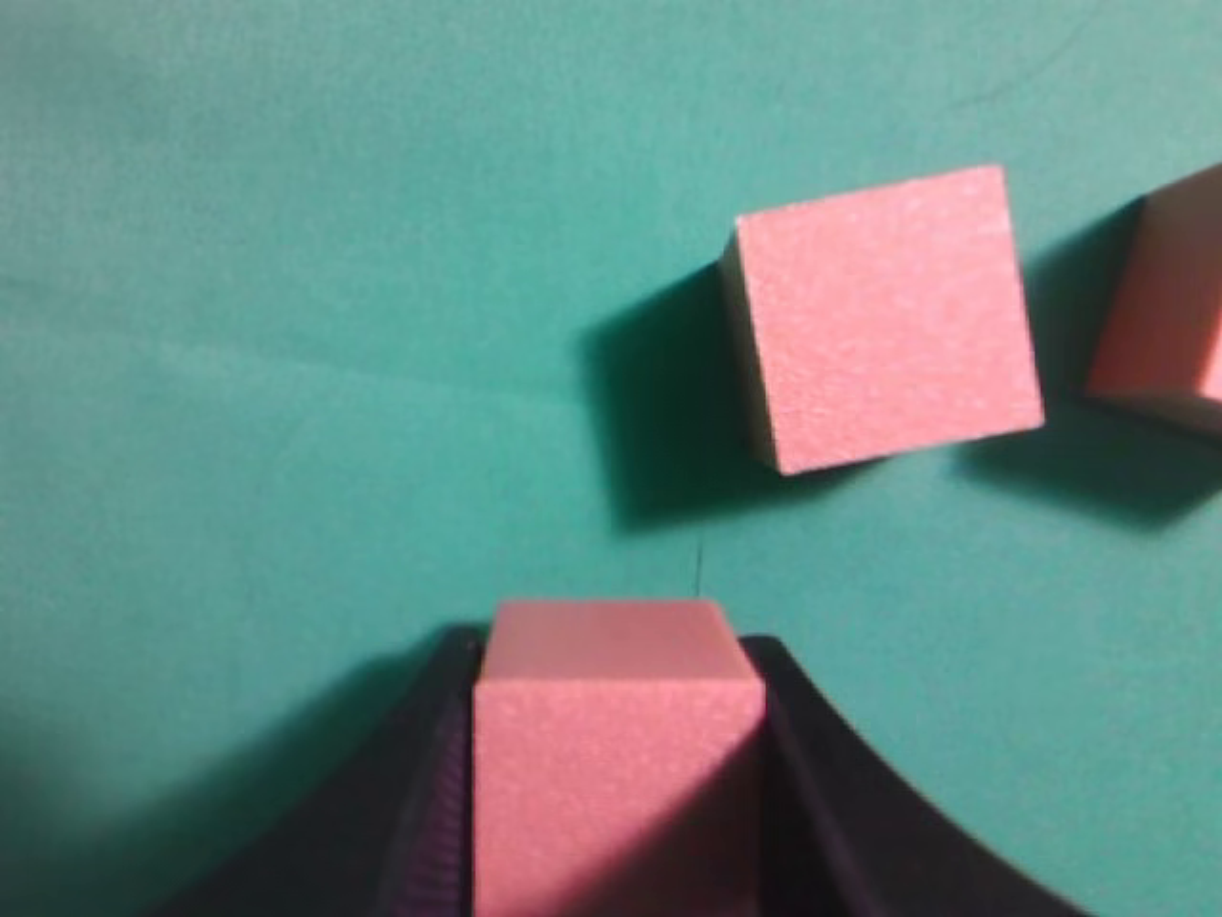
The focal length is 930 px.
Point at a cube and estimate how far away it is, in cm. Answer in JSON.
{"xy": [875, 300], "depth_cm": 10.9}
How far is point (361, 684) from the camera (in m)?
0.144
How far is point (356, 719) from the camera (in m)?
0.144
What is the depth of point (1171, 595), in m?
0.138
